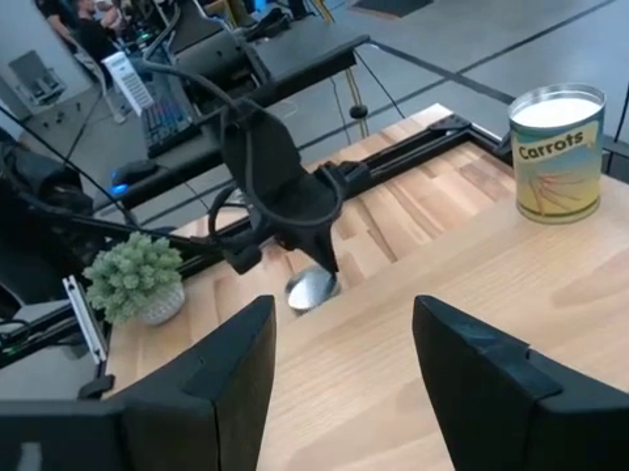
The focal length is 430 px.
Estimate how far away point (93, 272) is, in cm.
65.4
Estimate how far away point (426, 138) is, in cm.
82.7
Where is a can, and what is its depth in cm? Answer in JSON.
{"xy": [556, 115], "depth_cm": 32.6}
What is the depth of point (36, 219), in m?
0.653
